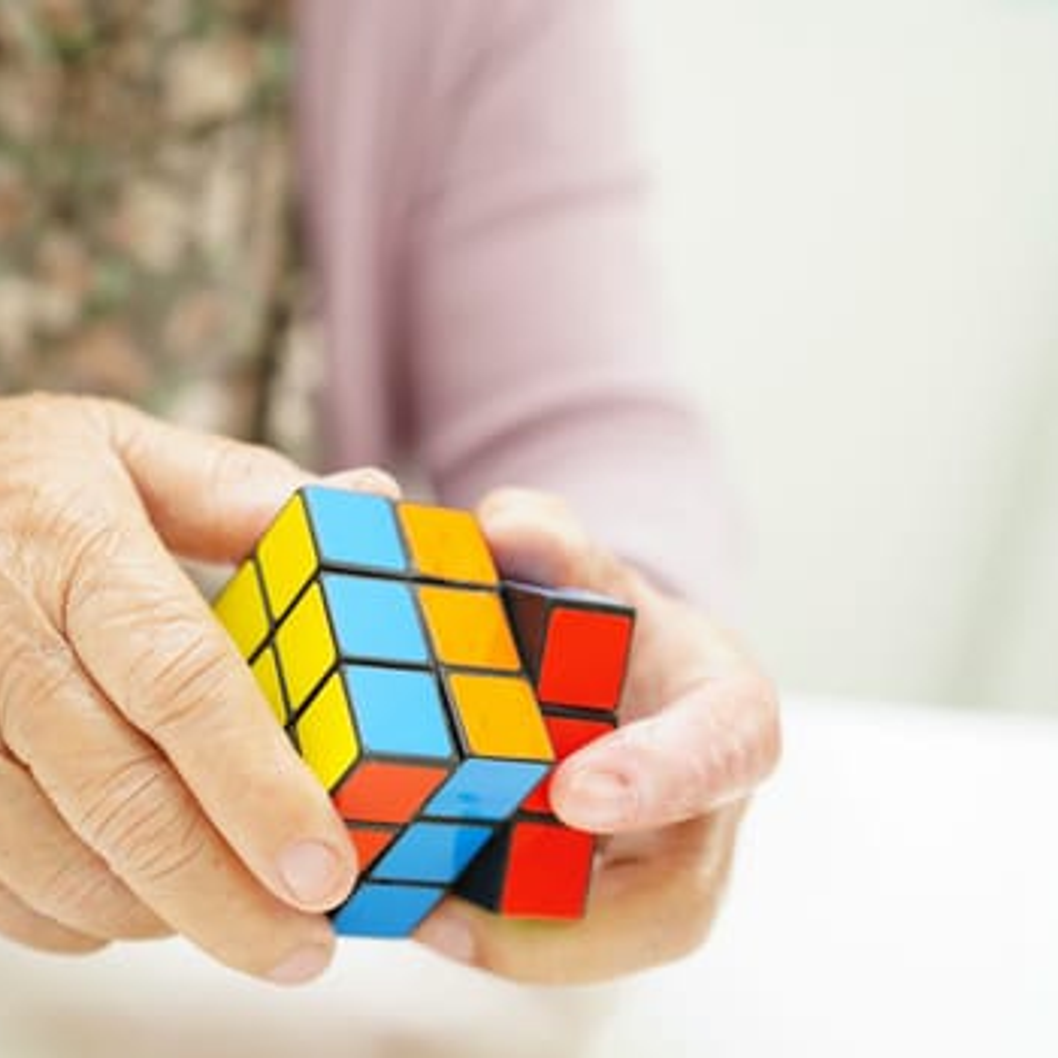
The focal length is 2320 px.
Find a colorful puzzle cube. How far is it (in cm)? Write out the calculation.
Location: (391, 687)
Edge pixels: (334, 491), (451, 884)
Size in the image = √((451 - 334)² + (884 - 491)²) = 410 px
Actual size ≈ 7.4 cm
Distance from the camera = focal length × actual size / size in the image = 2320 × 7.4 / 410 = 41.9 cm
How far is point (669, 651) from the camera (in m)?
0.491
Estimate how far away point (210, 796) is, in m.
0.407
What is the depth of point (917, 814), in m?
0.557
